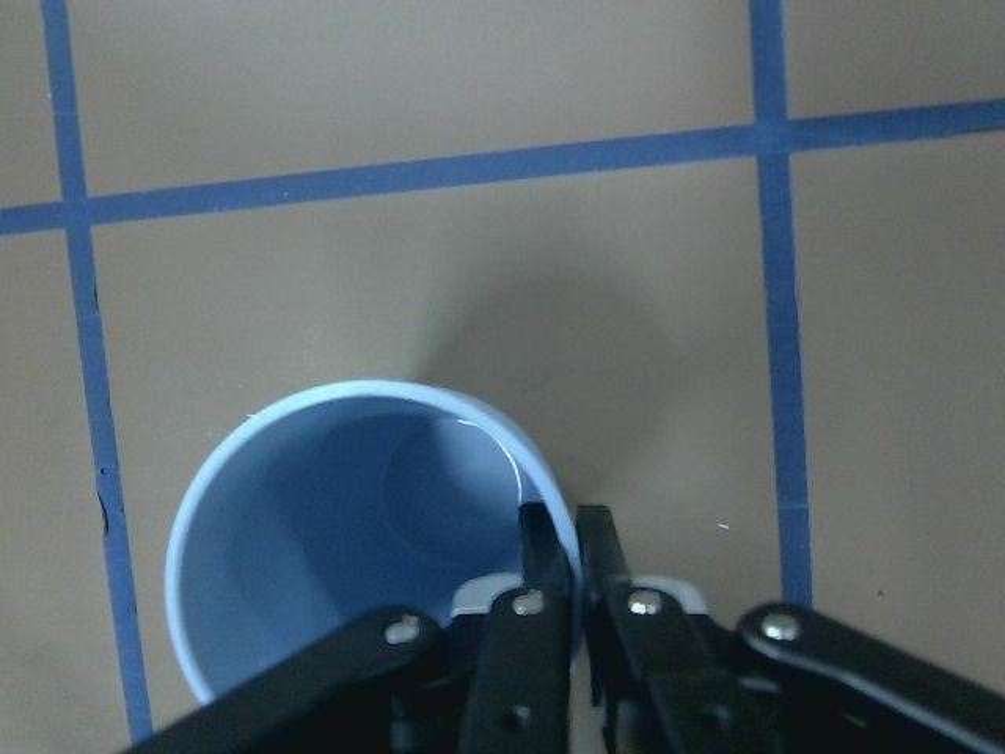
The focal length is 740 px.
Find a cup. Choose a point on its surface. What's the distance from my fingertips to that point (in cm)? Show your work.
Where the fingertips would meet: at (568, 552), depth: about 15.9 cm
Cup: at (361, 495), depth: about 22.5 cm
Forward = object depth - fingertip depth = 22.5 - 15.9 = 6.6 cm
Right of the fingertips: about -5.9 cm
Down from the fingertips: about -0.1 cm
Distance = sqrt(forward^2 + right^2 + down^2) = sqrt(6.6^2 + (-5.9)^2 + (-0.1)^2) = 8.9 cm
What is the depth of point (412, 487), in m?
0.241
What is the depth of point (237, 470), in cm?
16.6
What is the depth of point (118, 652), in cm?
27.3
